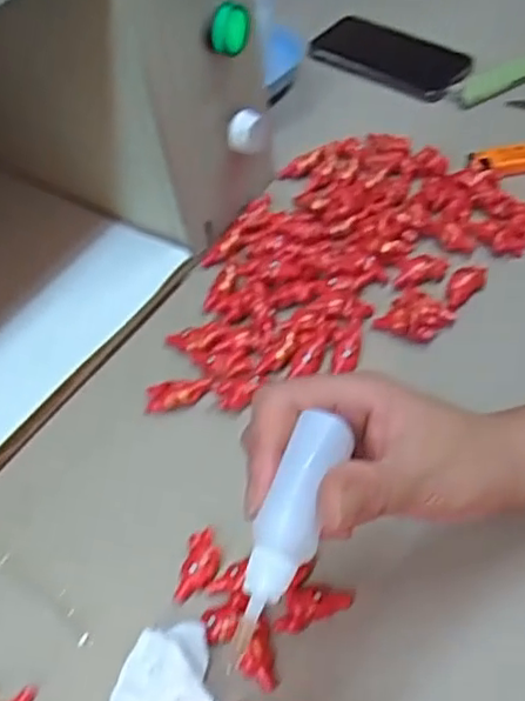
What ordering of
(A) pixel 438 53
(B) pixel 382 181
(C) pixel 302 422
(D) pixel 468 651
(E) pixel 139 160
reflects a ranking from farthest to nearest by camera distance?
(A) pixel 438 53
(B) pixel 382 181
(E) pixel 139 160
(D) pixel 468 651
(C) pixel 302 422

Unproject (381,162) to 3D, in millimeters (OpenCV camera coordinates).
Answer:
(90, -141, 551)

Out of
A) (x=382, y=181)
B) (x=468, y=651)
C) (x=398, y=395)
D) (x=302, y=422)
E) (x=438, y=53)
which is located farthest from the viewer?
(x=438, y=53)

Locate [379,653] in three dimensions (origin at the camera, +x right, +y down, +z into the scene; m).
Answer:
(0.057, 0.148, 0.346)

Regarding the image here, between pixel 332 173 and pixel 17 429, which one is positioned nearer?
pixel 17 429

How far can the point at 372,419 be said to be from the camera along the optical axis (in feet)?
0.922

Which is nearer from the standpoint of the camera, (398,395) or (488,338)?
(398,395)

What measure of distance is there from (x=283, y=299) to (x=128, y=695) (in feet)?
0.830

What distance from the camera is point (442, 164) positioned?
0.543 metres

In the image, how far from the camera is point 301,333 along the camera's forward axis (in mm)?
455

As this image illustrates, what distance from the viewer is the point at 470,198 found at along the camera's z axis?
20.38 inches

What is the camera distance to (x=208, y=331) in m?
0.459

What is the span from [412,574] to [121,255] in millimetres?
289

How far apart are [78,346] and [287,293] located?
5.46 inches

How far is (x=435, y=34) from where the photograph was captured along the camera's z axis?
0.802 m

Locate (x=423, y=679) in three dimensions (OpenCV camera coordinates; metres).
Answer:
(0.078, 0.159, 0.341)

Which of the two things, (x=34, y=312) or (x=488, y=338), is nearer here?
(x=34, y=312)

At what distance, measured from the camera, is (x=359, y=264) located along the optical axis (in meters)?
0.486

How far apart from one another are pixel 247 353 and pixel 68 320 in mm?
123

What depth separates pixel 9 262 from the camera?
521 millimetres

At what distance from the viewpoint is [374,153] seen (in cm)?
56.8

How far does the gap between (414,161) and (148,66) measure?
8.59 inches

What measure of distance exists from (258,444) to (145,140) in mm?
265
